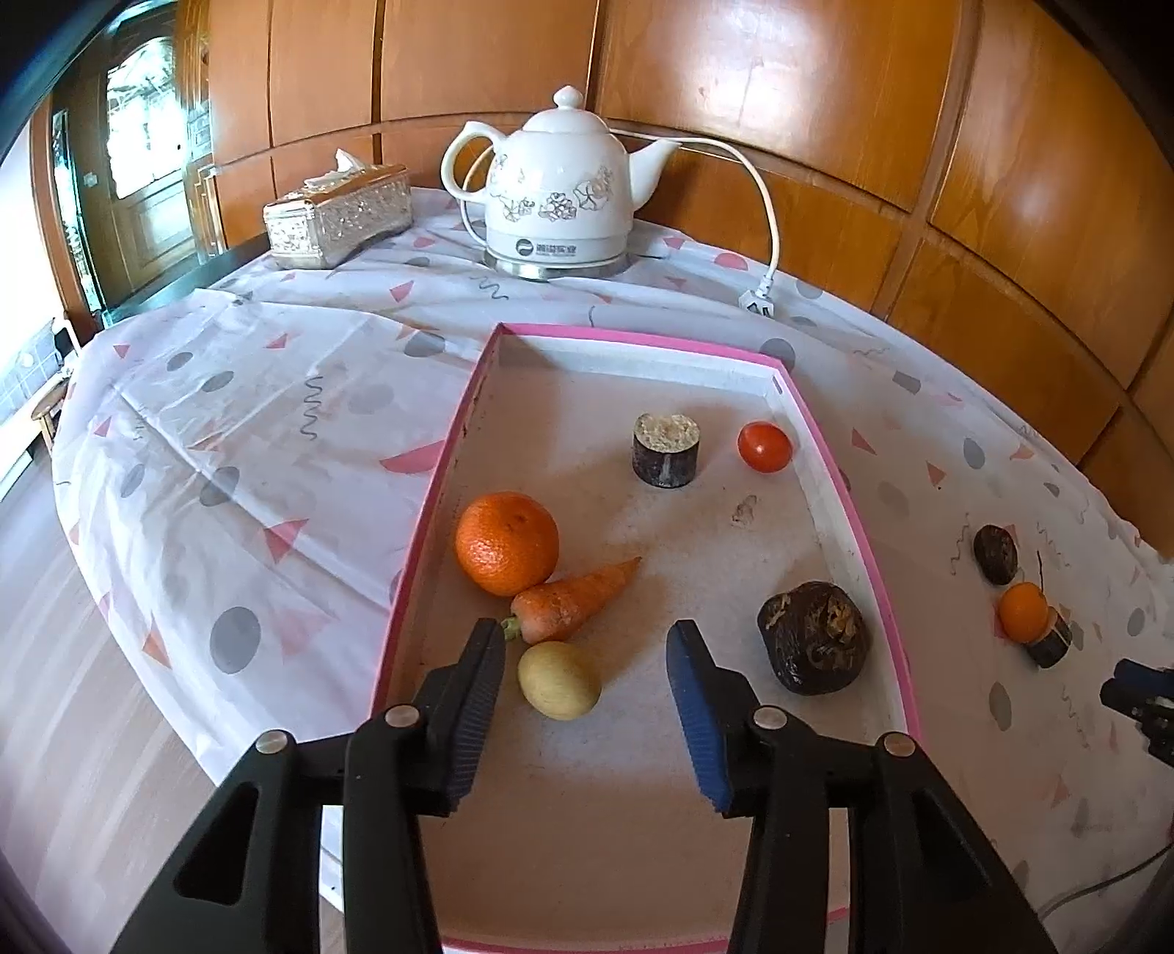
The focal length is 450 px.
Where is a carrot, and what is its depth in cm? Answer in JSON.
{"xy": [548, 610], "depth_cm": 15.2}
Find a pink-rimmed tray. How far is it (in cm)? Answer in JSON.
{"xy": [585, 839], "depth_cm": 12.0}
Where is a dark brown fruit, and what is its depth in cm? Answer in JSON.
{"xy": [813, 630], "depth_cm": 15.0}
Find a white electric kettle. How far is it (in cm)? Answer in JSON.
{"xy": [564, 190], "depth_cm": 32.1}
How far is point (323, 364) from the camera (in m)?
0.277
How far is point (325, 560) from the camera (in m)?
0.178
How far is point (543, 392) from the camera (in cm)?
26.1
